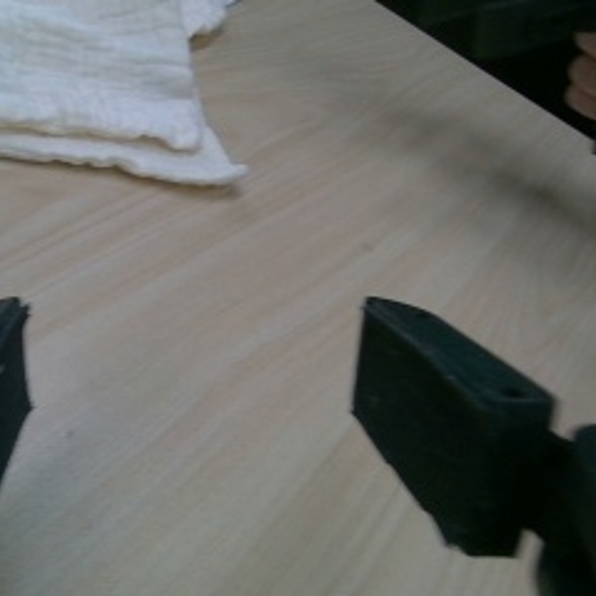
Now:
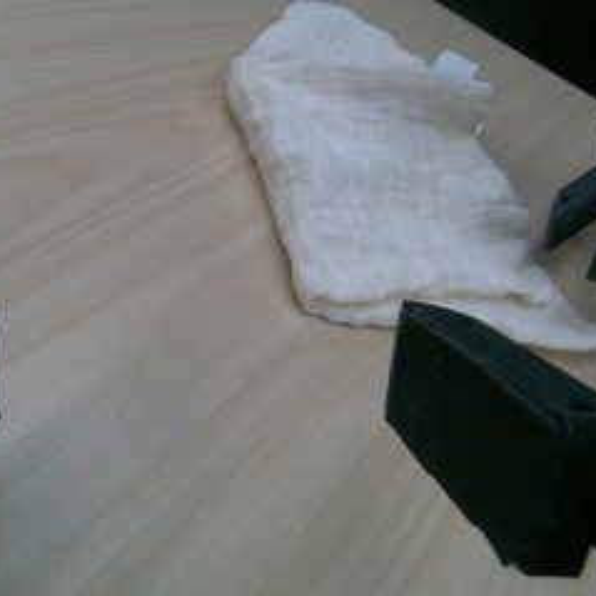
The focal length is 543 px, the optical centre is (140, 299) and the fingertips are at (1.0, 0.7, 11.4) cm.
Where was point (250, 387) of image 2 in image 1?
[207, 403]
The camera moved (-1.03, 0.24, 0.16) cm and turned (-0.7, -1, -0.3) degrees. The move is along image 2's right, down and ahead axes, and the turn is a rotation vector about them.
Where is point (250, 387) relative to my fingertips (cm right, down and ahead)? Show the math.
In image 1: (207, 403)
Lens distortion: small
Without the rotation = (207, 403) rotated by (0.7, 1, 0.3) degrees = (216, 397)
Disparity in x = 216 - 250 = -34 px
Pixels from centre = 216 - 140 = 76 px
Depth = (focal length * move right - pixels from centre * move ahead) / disparity = (543 * (-1.03) - 76 * 0.16) / (-34) = (-559.29 - 12.16) / (-34) = -571.45 / (-34) = 16.8 cm
Right of the camera = (x - centre x) * depth / focal length = (250 - 140) * 16.8 / 543 = 3.4 cm
Down from the camera = (y - centre y) * depth / focal length = (387 - 299) * 16.8 / 543 = 2.7 cm
From the fingertips = (right, down, depth) - fingertips = (3.4, 2.7, 16.8) - (1.0, 0.7, 11.4) = (2.4, 2.0, 5.4) cm
Between the fingers? no
